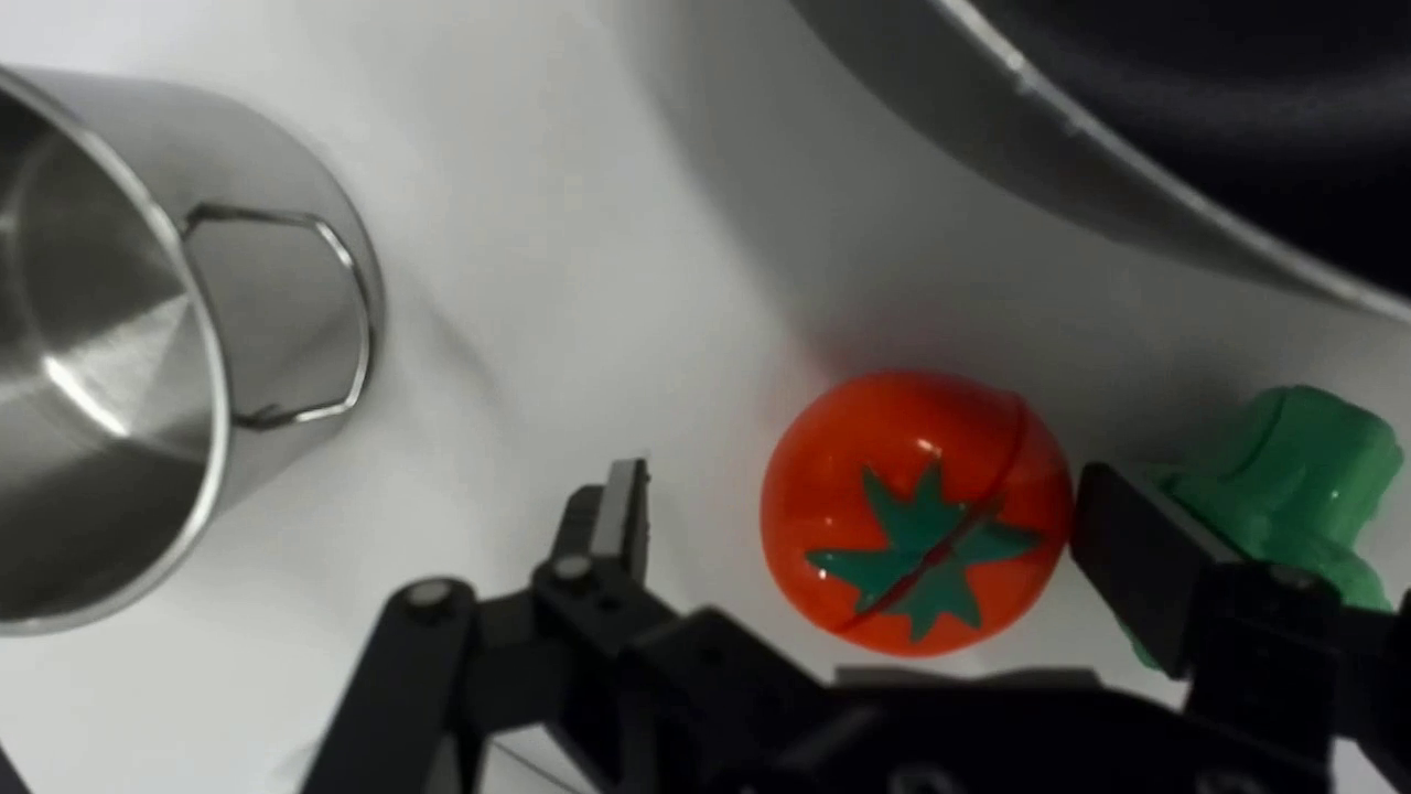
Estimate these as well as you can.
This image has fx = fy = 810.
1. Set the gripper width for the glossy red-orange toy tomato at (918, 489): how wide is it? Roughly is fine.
55 mm
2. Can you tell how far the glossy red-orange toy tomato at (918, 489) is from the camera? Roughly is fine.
143 mm
